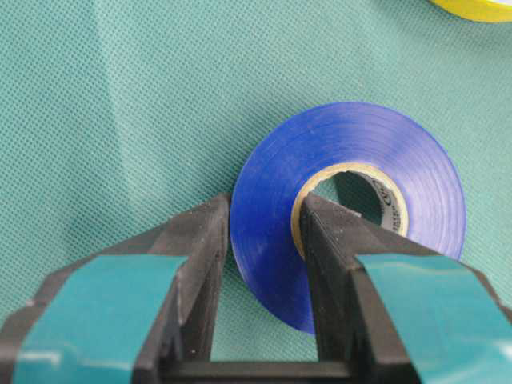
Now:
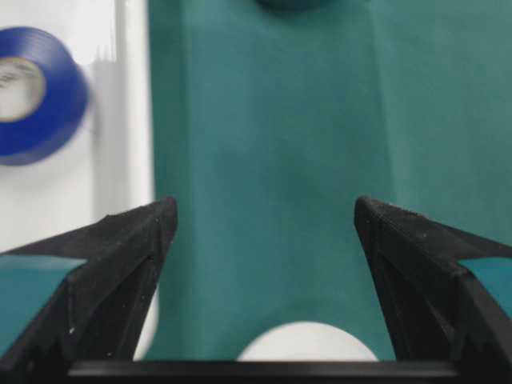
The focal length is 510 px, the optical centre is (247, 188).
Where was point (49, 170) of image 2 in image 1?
out of view
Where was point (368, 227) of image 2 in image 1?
on the gripper
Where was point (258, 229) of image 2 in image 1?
out of view
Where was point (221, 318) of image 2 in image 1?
out of view
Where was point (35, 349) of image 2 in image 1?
on the gripper
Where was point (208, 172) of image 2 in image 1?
out of view
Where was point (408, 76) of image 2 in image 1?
out of view
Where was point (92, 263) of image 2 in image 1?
on the gripper
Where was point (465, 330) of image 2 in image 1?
on the gripper
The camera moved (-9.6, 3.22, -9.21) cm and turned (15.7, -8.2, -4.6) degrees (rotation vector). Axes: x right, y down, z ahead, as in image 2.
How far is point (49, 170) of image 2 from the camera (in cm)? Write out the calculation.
Match in image 1: out of view, so can't triangulate
Depth by eye ≈ 27.7 cm
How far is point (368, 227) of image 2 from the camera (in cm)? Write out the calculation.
Match in image 1: it moves with the camera, so can't triangulate
Depth by eye ≈ 15.1 cm
